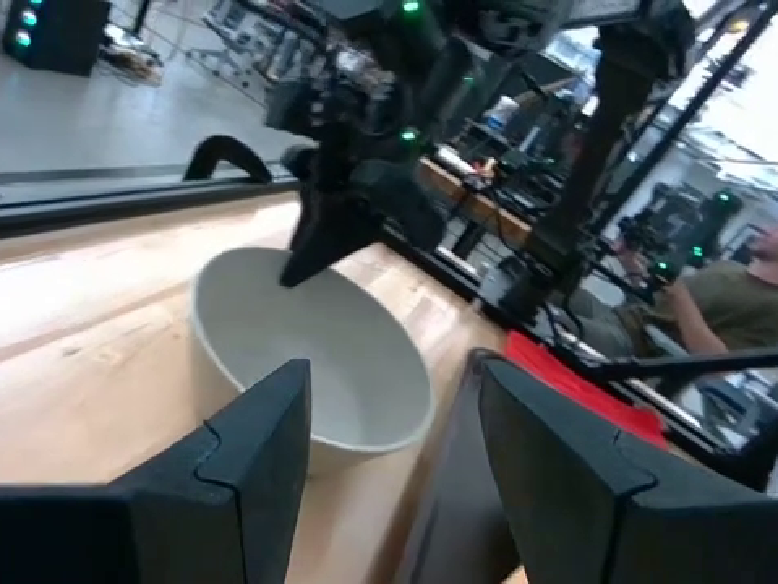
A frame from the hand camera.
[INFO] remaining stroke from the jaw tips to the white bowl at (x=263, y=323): 25 cm
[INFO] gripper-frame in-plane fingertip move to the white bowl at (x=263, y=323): 8 cm left, then 9 cm down
